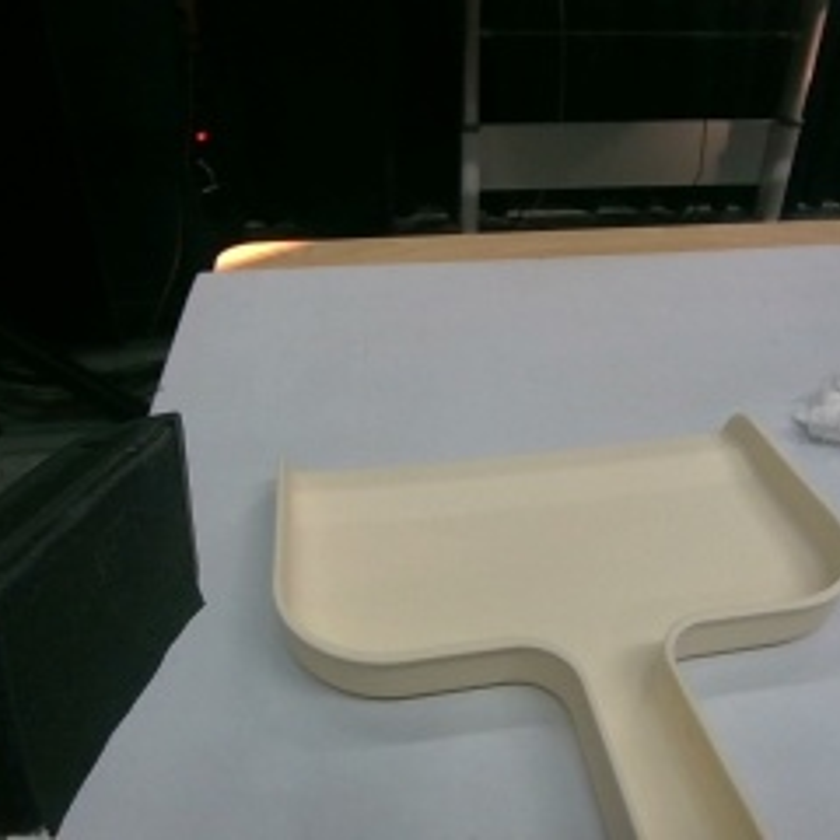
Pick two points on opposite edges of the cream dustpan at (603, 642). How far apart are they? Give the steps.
True span: about 14.0 cm
Edge pixels: (320, 676), (821, 617)
Span in the image = sqrt((821 - 320)^2 + (676 - 617)^2) = 504 px
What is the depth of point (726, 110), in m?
1.731
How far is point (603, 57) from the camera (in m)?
1.666
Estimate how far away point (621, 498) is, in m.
0.271
